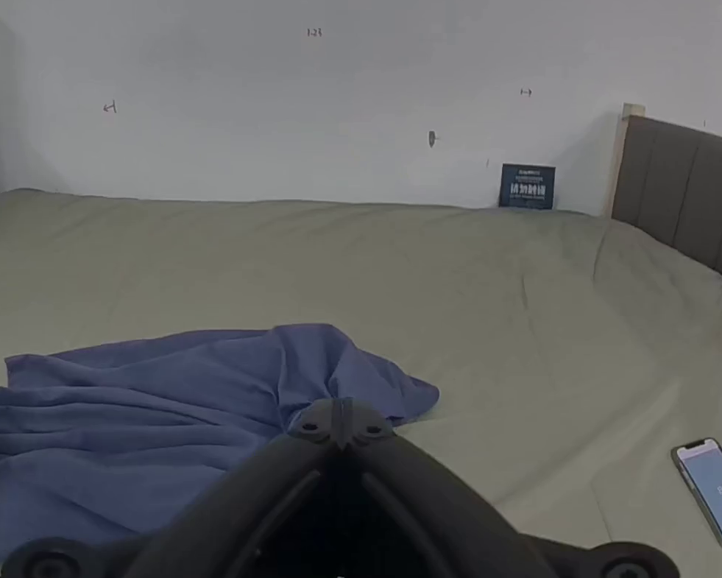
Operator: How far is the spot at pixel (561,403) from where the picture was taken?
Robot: 17.9 in
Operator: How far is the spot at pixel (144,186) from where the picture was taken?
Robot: 45.5 in
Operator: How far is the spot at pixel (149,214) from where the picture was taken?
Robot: 37.0 in
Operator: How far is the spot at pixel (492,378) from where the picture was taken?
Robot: 19.6 in
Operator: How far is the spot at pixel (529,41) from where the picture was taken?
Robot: 38.2 in
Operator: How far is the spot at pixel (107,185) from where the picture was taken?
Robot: 45.3 in
